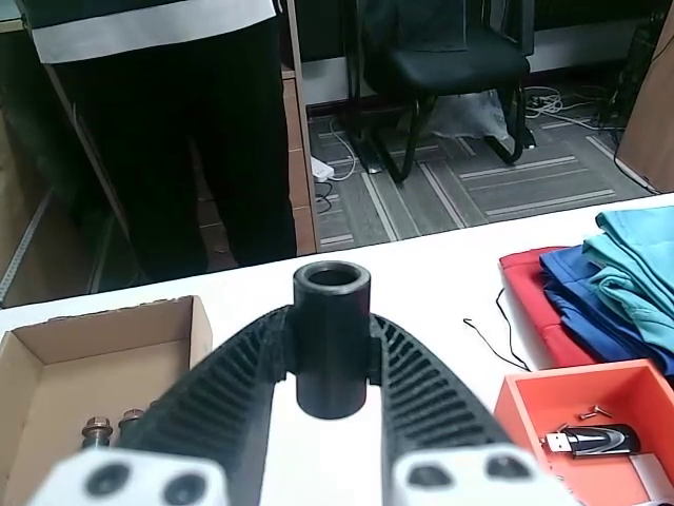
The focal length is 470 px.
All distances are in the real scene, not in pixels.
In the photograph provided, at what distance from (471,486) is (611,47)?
7.596 feet

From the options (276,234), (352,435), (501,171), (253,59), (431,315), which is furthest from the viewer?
(501,171)

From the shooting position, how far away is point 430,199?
1.57 metres

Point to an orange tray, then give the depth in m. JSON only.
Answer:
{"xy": [516, 412], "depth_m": 0.301}

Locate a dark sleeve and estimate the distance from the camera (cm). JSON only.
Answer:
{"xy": [332, 337], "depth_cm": 13.1}

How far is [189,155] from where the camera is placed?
0.92m

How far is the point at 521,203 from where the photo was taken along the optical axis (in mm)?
1512

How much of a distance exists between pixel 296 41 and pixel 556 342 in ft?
2.94

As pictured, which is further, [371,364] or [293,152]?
[293,152]

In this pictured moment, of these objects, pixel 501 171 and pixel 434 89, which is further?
pixel 501 171

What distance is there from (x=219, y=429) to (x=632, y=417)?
0.34 meters

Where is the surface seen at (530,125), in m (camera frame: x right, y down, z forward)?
(0.704, -0.488, 1.828)

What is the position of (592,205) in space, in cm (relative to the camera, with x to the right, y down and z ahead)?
(76.6, -15.0, 148.7)

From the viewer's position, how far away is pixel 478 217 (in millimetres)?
1484

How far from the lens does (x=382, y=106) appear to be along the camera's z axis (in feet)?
6.16

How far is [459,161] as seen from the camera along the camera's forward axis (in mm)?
1702

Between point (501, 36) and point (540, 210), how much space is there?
1.937ft

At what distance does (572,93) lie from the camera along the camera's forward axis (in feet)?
6.50

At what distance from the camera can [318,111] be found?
6.281 feet
